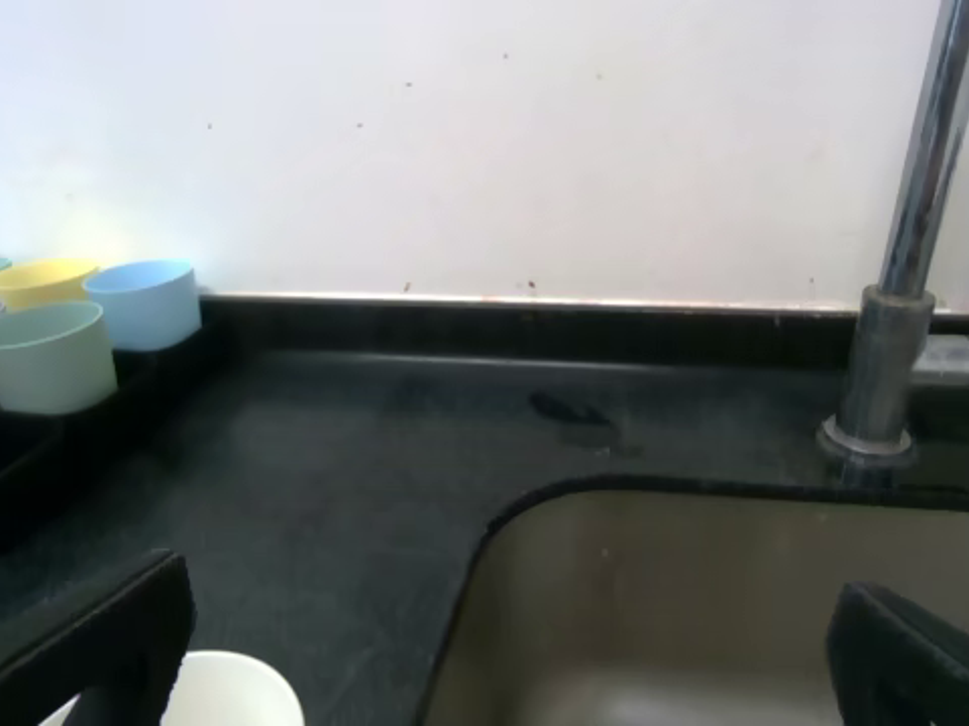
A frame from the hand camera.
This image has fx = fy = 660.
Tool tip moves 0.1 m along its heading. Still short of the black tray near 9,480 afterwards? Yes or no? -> yes
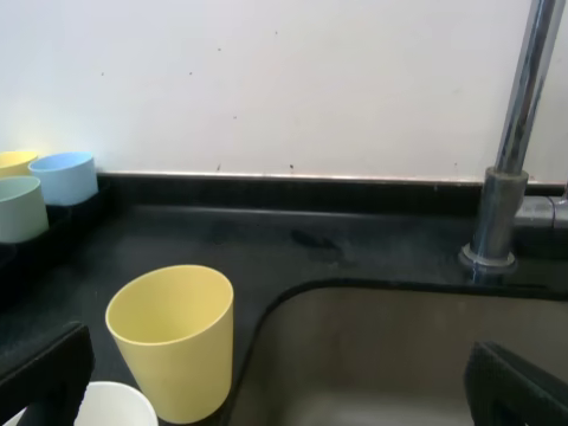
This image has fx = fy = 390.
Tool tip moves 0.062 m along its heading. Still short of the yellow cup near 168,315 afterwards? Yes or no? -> yes
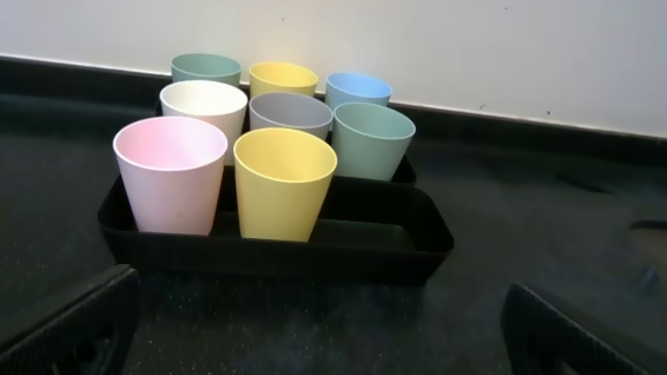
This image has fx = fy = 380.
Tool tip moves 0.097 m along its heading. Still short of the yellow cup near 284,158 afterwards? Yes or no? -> yes
